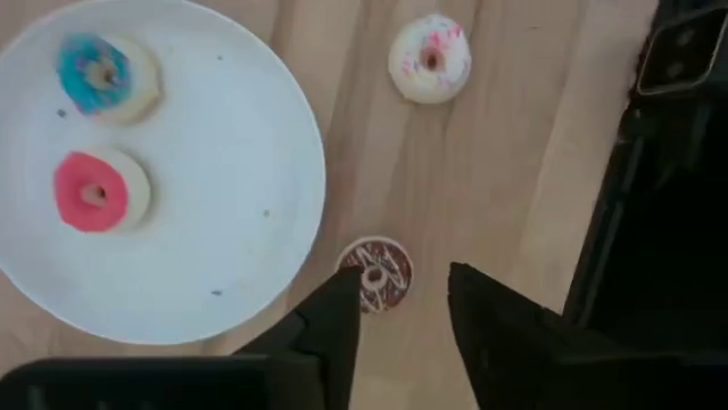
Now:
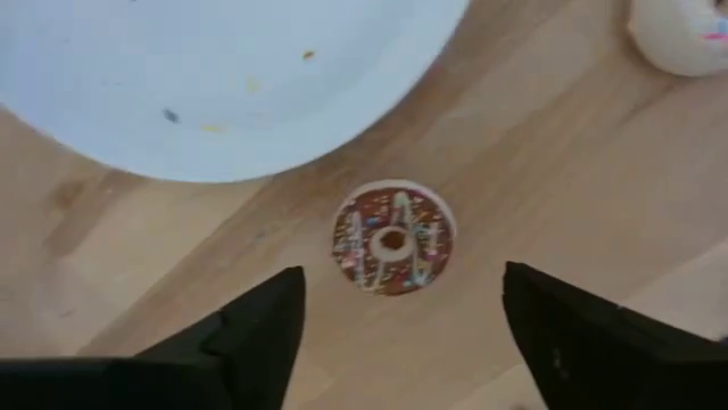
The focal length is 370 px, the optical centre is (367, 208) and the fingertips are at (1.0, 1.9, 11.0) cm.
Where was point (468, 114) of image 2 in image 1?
[366, 184]
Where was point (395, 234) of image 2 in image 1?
[373, 271]
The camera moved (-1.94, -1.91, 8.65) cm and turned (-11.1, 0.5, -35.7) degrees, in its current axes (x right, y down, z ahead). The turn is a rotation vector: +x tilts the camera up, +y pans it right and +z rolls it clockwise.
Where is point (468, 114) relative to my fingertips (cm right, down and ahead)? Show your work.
Same point in image 1: (366, 184)
Lens distortion: small
With the camera's turn undone = (366, 184) rotated by (11.1, -0.5, 35.7) degrees = (400, 118)
Parallax in x = 400 − 468 = -68 px
Pixels from centre = 400 − 367 = 33 px
Depth = (focal length × move right − pixels from centre × move ahead) ÷ parallax = (370 × (-1.94) − 33 × 8.65) ÷ (-68) = (-717.8 − 285.45) ÷ (-68) = -1003.25 ÷ (-68) = 14.8 cm
Right of the camera = (x − centre x) × depth ÷ focal length = (468 − 367) × 14.8 ÷ 370 = 4.0 cm
Down from the camera = (y − centre y) × depth ÷ focal length = (114 − 208) × 14.8 ÷ 370 = -3.8 cm
Offset = (right, down, depth) − fingertips = (4.0, -3.8, 14.8) − (1.0, 1.9, 11.0) = (3.0, -5.7, 3.8) cm
Between the fingers? no
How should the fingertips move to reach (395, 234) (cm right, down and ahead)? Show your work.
Same point in image 1: (373, 271)
Lens distortion: small
With the camera's turn undone = (373, 271) rotated by (11.1, -0.5, 35.7) degrees = (354, 194)
Parallax in x = 354 − 395 = -41 px
Pixels from centre = 354 − 367 = -13 px
Depth = (focal length × move right − pixels from centre × move ahead) ÷ parallax = (370 × (-1.94) − (-13) × 8.65) ÷ (-41) = (-717.8 − (-112.45)) ÷ (-41) = -605.35 ÷ (-41) = 14.8 cm
Right of the camera = (x − centre x) × depth ÷ focal length = (395 − 367) × 14.8 ÷ 370 = 1.1 cm
Down from the camera = (y − centre y) × depth ÷ focal length = (234 − 208) × 14.8 ÷ 370 = 1.0 cm
Offset = (right, down, depth) − fingertips = (1.1, 1.0, 14.8) − (1.0, 1.9, 11.0) = (0.1, -0.9, 3.8) cm
Between the fingers? no
